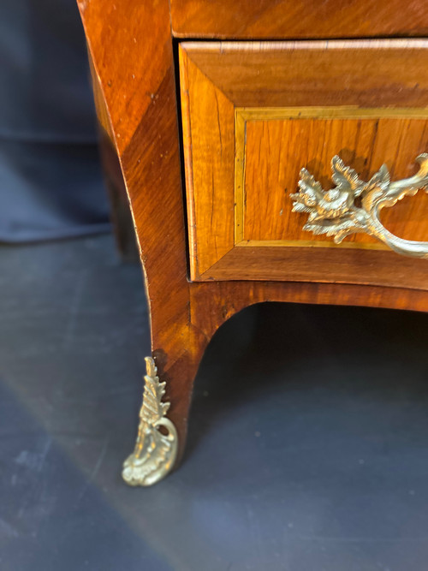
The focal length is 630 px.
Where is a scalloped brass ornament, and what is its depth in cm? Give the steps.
Pixel: (151, 436)
Edge pixels: (145, 485), (152, 359)
Span in the image = √((152 − 145)² + (485 − 359)²) = 126 px
Physical span ≈ 10.5 cm
Depth = focal length × physical span ÷ span in the image = 630 × 10.5 ÷ 126 = 52.5 cm
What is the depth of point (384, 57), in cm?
34.8
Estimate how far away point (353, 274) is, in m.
0.420
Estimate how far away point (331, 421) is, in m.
0.594
